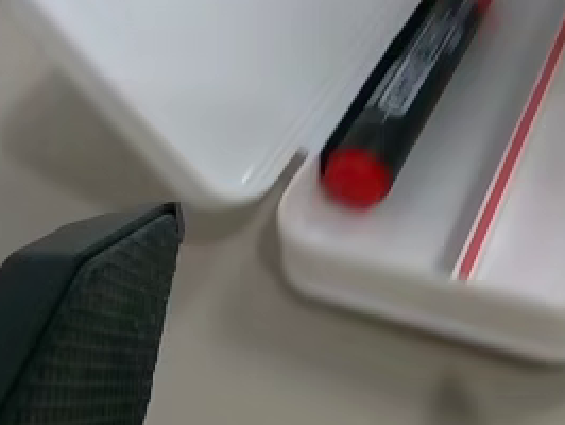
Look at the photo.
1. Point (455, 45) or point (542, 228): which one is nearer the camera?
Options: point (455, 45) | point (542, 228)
point (542, 228)
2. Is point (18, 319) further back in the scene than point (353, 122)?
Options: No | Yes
No
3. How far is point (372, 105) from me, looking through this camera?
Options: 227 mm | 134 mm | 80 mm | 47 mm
227 mm
